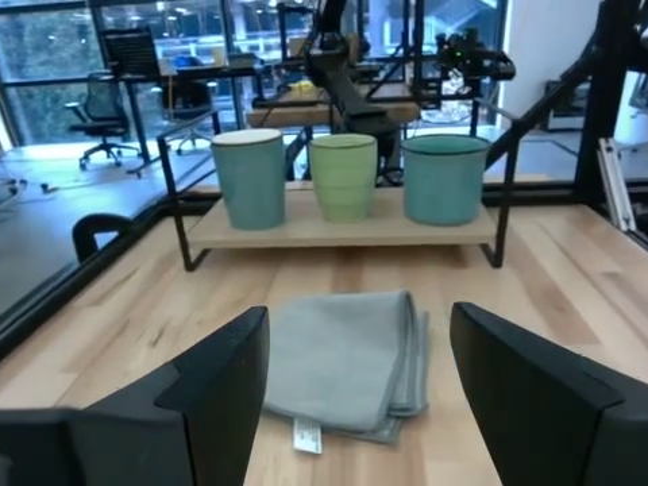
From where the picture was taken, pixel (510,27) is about 13.5 feet away.
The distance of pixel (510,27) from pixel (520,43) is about 0.6 feet.
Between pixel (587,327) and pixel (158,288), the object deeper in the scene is pixel (158,288).
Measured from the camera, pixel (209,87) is 13.3 feet away.
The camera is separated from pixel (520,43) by 13.6 feet.
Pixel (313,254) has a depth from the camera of 2.0 feet.
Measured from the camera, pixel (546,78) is 14.0 feet away.
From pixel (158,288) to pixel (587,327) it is 1.6 feet.
